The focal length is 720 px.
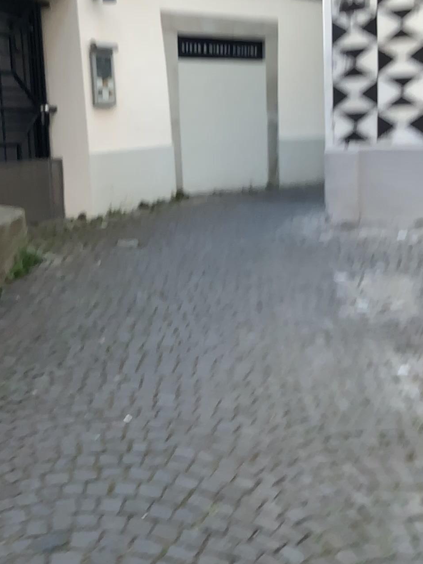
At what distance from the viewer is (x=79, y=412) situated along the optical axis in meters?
2.85

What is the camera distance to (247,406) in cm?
294

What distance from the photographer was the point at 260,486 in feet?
7.80

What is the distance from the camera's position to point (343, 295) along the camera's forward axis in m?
4.40

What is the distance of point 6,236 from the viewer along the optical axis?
15.2 feet

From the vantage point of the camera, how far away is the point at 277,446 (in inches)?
104

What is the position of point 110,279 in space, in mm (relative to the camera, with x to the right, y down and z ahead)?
(-671, -17, 4729)

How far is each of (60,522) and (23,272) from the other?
9.67ft

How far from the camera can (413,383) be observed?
3.17m

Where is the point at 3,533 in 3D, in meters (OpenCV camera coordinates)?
(-0.60, 0.72, 2.09)

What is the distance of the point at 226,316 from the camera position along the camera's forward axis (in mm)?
4042

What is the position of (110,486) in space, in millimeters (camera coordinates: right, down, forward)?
(-325, 651, 2339)

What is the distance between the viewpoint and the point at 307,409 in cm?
293
